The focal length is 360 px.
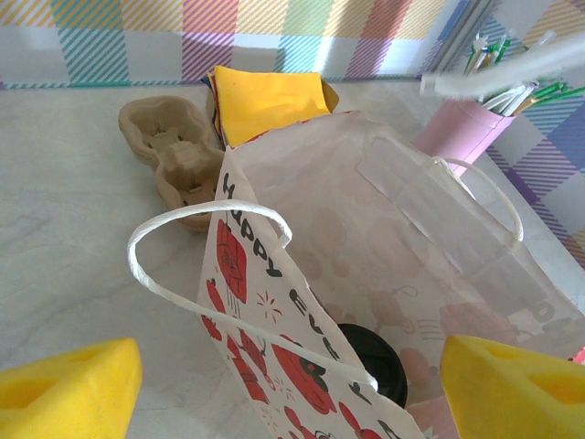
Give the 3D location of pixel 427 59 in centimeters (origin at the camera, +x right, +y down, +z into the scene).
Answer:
(33.3, -38.2, 84.6)

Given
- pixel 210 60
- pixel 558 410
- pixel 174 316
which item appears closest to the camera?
pixel 558 410

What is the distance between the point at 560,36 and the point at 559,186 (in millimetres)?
273

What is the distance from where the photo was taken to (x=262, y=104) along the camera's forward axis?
57.2 centimetres

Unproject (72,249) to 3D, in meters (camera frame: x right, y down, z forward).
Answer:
(-0.247, 0.033, 0.410)

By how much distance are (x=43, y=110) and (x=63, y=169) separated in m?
0.119

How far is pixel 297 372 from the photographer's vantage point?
0.710 feet

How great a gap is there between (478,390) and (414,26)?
32.88 inches

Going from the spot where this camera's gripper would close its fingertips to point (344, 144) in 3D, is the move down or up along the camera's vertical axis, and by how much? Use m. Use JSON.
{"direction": "up", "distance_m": 0.093}

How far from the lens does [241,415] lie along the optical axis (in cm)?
36.0

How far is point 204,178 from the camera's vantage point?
47.9 cm

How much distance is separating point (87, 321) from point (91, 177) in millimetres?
195

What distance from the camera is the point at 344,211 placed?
31.7 centimetres

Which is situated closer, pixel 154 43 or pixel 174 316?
pixel 174 316

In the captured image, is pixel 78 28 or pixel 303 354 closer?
pixel 303 354

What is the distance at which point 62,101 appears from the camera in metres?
0.529

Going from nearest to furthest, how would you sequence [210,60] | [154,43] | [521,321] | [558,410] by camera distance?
[558,410]
[521,321]
[154,43]
[210,60]

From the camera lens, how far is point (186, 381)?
0.364m

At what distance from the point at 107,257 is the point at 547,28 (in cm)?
83.9

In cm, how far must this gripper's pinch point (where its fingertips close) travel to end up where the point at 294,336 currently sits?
11.0

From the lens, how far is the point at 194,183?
0.475 meters

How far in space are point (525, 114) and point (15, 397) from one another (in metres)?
0.882

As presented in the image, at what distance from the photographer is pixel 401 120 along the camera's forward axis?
2.390 feet

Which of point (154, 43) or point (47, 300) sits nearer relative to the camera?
point (47, 300)

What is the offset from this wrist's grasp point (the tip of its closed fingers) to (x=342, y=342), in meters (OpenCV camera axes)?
(0.024, 0.019, 0.066)

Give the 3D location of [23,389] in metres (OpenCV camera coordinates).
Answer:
(-0.052, 0.033, 0.070)

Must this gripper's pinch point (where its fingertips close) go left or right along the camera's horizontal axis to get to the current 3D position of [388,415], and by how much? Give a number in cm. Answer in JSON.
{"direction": "right", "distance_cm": 4.4}
